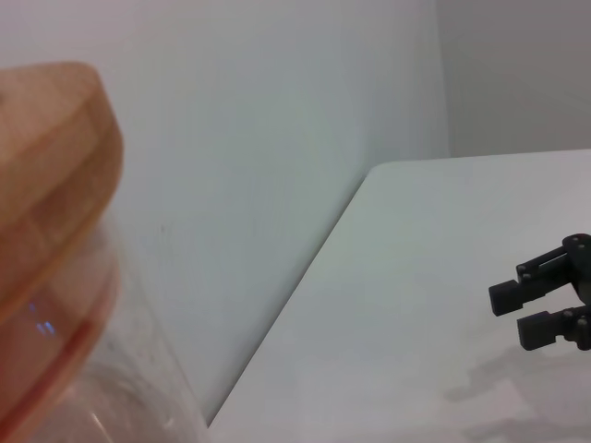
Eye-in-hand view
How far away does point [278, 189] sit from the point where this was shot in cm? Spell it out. Fifty-five centimetres.
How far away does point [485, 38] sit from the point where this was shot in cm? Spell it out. One hundred centimetres.
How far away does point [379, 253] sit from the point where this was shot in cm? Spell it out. Fifty-nine centimetres.
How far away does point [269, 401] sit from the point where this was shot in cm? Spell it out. Forty-four centimetres.
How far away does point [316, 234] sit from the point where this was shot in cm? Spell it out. Sixty-three centimetres.
